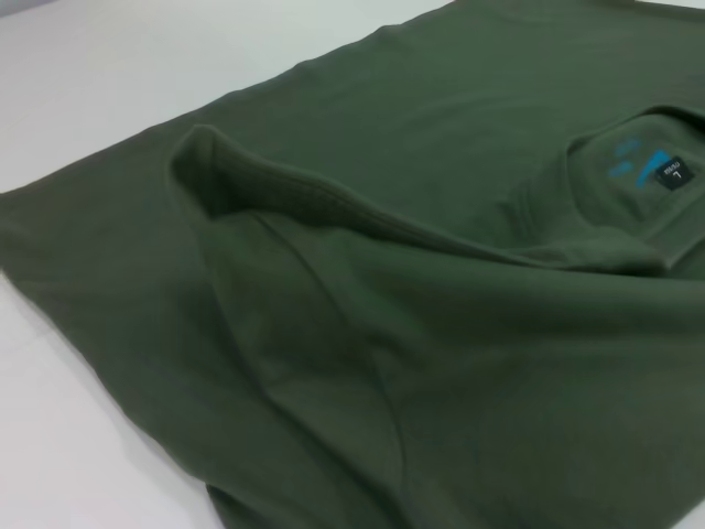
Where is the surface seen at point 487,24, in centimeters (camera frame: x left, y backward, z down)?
(-11.7, -55.6, -20.1)

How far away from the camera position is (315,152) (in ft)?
1.38

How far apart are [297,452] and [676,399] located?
0.14 m

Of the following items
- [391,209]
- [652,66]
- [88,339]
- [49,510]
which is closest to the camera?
[49,510]

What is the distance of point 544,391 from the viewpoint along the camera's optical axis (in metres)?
0.25

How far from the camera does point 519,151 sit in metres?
0.39

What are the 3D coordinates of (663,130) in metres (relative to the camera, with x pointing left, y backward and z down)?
(-0.181, -0.385, -0.079)

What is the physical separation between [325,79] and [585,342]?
31.4cm

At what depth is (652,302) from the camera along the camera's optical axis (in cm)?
26.9

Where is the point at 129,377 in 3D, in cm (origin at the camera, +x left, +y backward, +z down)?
(9.1, -28.4, 4.6)

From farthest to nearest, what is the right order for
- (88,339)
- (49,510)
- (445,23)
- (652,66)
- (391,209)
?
(445,23) > (652,66) > (391,209) > (88,339) > (49,510)

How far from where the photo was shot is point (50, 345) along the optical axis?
0.31 meters

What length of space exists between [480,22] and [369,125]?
0.19 metres

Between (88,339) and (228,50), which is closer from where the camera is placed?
(88,339)

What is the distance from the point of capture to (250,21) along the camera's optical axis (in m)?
0.64

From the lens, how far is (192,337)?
0.30 meters

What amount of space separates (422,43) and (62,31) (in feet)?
1.25

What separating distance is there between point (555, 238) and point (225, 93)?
0.29 metres

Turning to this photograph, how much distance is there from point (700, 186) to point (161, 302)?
0.894 ft

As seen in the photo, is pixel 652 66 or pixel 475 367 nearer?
pixel 475 367

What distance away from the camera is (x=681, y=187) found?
343mm

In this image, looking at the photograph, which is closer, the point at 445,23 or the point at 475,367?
the point at 475,367

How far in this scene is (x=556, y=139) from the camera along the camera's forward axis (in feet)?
1.30
